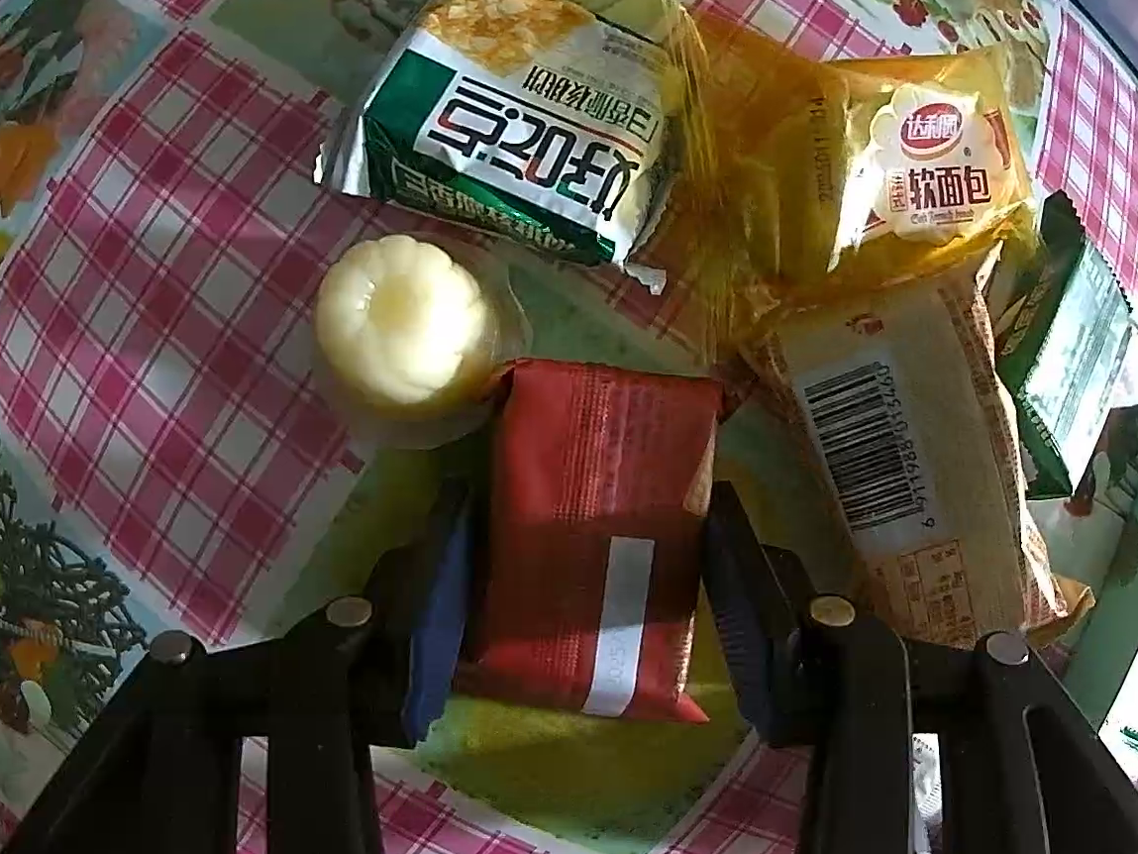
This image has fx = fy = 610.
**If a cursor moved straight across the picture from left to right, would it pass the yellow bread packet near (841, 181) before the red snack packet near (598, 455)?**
no

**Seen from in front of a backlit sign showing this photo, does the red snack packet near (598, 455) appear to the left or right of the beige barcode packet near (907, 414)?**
left

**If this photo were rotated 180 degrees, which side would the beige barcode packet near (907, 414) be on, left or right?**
left

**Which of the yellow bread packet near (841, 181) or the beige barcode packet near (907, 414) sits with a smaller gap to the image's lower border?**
the beige barcode packet

